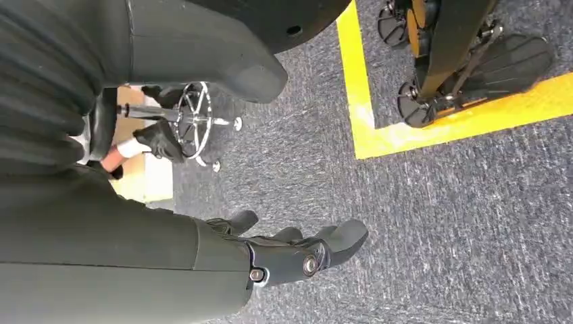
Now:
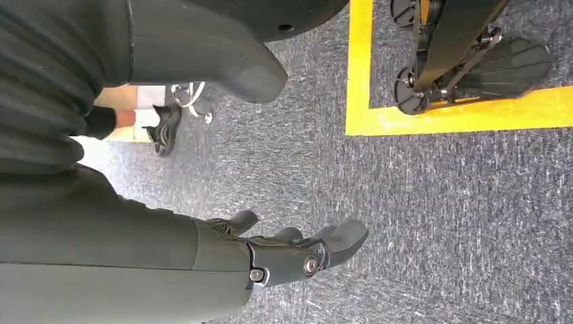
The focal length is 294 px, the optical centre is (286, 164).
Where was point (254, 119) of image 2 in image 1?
[261, 160]
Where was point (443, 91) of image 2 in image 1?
[448, 97]
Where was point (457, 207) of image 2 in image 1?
[490, 214]
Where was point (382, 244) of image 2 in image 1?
[416, 267]
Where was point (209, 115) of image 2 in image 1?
[216, 163]
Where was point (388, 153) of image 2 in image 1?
[403, 170]
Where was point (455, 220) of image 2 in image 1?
[492, 228]
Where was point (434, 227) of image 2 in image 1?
[470, 239]
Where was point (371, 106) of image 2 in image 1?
[377, 127]
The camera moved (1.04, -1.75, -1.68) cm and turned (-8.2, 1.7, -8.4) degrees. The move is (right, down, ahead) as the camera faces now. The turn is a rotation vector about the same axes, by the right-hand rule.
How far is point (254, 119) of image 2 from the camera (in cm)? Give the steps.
In image 1: (261, 160)
Lens distortion: small
With the camera's turn undone = (261, 160) rotated by (8.2, -1.7, 8.4) degrees = (256, 113)
Shift in y = 113 - 119 = -6 px, too small to triangulate
Depth by eye: about 97.1 cm
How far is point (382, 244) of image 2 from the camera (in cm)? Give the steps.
In image 1: (416, 267)
Lens distortion: small
With the camera's turn undone = (416, 267) rotated by (8.2, -1.7, 8.4) degrees = (388, 237)
Shift in y = 237 - 244 = -7 px, too small to triangulate
Depth by eye: about 64.7 cm
